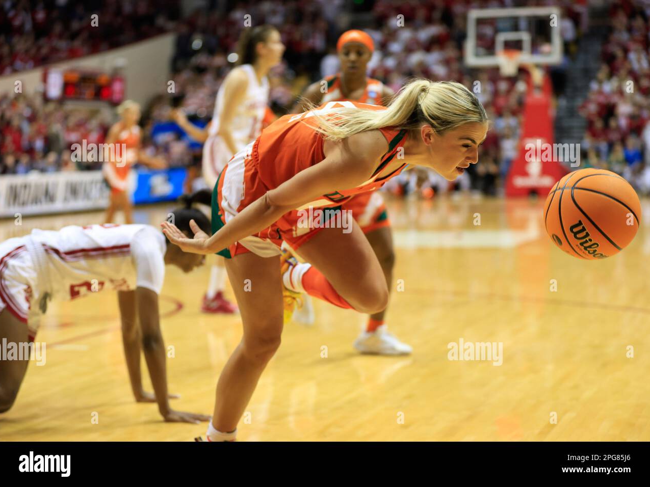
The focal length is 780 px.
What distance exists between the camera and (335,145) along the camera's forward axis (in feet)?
9.18

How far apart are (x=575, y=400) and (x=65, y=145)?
16881 millimetres

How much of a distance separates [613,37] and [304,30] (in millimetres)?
9115

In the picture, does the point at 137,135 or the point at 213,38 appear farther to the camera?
the point at 213,38

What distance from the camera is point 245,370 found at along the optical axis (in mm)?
3148

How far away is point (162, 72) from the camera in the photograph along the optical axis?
25420mm

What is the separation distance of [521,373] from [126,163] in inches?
332

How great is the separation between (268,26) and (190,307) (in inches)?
97.2

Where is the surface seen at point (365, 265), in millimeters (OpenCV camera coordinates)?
(168, 93, 3244)

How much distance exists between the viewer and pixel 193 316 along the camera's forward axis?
6402mm

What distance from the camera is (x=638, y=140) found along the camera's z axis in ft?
58.9

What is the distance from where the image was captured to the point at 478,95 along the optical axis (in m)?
18.1

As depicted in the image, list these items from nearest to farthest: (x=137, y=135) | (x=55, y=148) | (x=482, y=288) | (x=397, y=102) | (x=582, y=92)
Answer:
(x=397, y=102) → (x=482, y=288) → (x=137, y=135) → (x=55, y=148) → (x=582, y=92)

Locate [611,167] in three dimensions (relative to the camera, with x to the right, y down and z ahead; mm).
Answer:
(6478, -1712, 17549)

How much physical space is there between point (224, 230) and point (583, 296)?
4998mm

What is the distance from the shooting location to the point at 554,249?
33.1 feet

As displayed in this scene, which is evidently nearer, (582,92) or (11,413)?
(11,413)

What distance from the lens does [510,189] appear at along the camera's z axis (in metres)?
18.4

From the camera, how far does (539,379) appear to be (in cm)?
450

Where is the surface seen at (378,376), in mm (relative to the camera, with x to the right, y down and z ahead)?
(321, 800, 4656)

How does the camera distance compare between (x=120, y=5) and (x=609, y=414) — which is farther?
(x=120, y=5)

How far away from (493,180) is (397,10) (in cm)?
771

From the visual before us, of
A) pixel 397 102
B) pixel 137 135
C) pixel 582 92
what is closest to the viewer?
pixel 397 102
